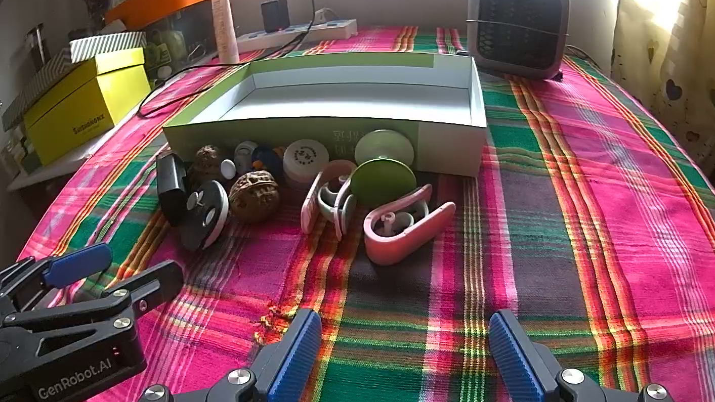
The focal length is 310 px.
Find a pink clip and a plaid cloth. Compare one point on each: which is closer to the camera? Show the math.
Pink clip: at (386, 251), depth ≈ 13.5 cm
Plaid cloth: at (588, 226), depth ≈ 16.0 cm
Comparison: 13.5 < 16.0
Answer: pink clip
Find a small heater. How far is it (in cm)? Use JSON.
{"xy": [515, 11], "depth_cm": 26.1}
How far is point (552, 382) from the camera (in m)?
0.068
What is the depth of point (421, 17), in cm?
54.1
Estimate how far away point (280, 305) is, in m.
0.129
